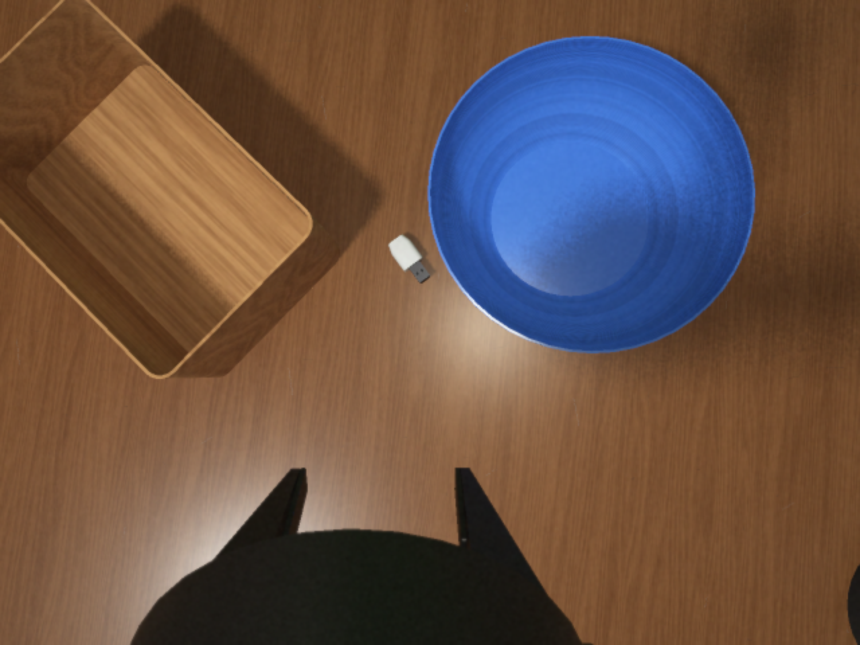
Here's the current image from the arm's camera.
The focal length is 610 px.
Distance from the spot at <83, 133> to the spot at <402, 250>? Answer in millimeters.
229 mm
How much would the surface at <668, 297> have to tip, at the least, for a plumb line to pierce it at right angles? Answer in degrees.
55°
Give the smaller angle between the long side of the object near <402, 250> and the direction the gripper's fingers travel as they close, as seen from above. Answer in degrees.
54°
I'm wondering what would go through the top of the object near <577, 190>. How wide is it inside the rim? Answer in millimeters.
169 mm
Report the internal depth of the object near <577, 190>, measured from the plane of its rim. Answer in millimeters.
57 mm
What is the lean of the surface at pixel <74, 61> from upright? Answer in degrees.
0°
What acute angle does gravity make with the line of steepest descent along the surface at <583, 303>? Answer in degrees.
51°
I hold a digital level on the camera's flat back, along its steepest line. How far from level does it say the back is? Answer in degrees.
5°
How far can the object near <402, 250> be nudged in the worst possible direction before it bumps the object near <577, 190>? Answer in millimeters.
29 mm
